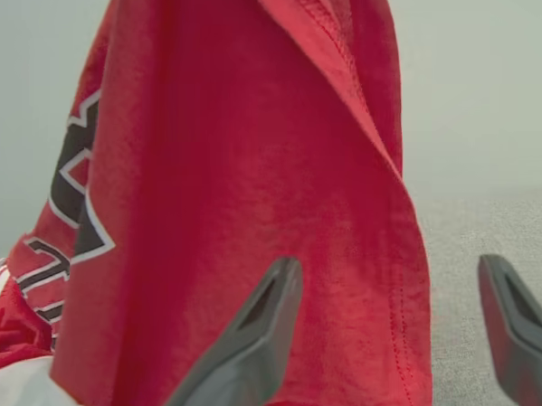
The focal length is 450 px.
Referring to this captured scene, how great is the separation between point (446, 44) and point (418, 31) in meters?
0.051

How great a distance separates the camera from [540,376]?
0.065 metres

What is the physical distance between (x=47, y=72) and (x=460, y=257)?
2.310 ft

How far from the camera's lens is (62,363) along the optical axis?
0.620 feet

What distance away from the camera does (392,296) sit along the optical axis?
0.610 ft

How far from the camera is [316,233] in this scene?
188 mm

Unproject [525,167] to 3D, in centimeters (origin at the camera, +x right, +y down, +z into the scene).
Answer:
(46.8, -6.9, 75.9)

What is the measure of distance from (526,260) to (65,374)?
31.2 cm

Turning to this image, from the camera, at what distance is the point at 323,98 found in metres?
0.172

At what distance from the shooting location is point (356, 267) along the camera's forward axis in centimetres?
18.9

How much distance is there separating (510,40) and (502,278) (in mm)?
737

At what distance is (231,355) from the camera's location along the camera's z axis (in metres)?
0.081

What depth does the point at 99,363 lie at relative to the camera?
18.4cm

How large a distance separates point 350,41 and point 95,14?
26.48 inches

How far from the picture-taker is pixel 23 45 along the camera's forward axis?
0.774 meters

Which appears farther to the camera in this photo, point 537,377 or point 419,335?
point 419,335

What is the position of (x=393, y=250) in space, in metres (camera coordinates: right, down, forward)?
(0.051, 0.020, 0.182)

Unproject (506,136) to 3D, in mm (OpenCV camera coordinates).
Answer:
(417, -122, 741)

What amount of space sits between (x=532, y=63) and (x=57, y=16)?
74.4cm
